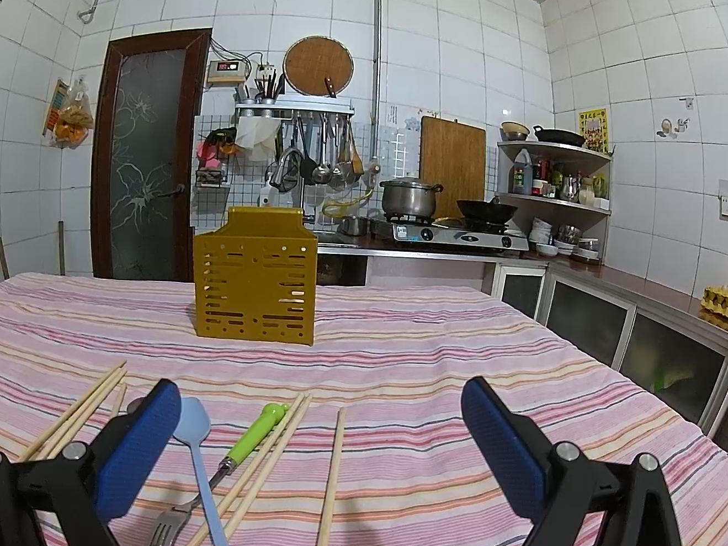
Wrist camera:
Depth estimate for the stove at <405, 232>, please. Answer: 130.6 cm.
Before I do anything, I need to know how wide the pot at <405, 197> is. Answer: roughly 23.2 cm
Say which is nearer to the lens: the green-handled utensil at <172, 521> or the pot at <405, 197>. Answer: The green-handled utensil, it seems.
